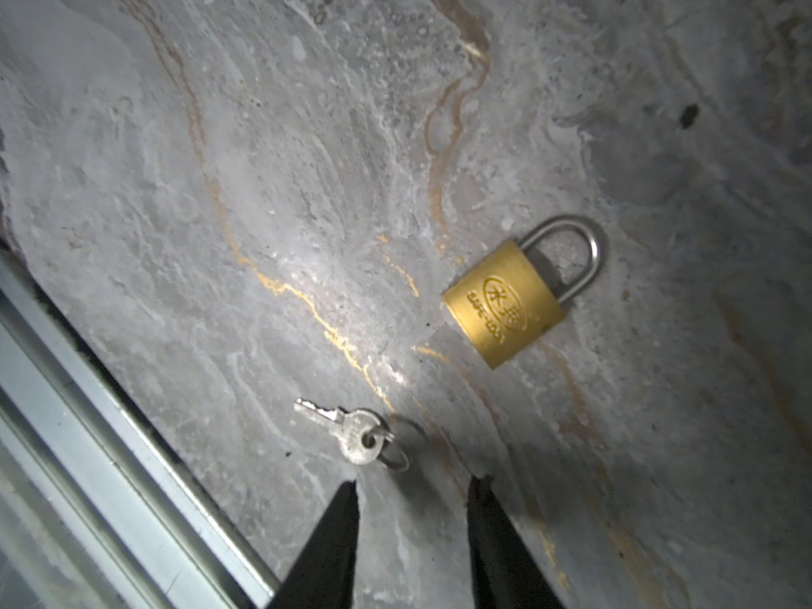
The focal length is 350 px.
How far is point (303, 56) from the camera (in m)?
0.11
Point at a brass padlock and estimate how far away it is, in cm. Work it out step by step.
Location: (505, 307)
Edge pixels: (501, 245), (558, 321)
Size in the image = sqrt((558 - 501)^2 + (321 - 245)^2) = 95 px
Real size ≈ 2.4 cm
Distance = focal length * real size / size in the image = 350 * 2.4 / 95 = 8.8 cm
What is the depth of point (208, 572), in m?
0.13
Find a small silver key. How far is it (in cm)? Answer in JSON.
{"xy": [360, 431], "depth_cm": 11.5}
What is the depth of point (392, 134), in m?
0.10
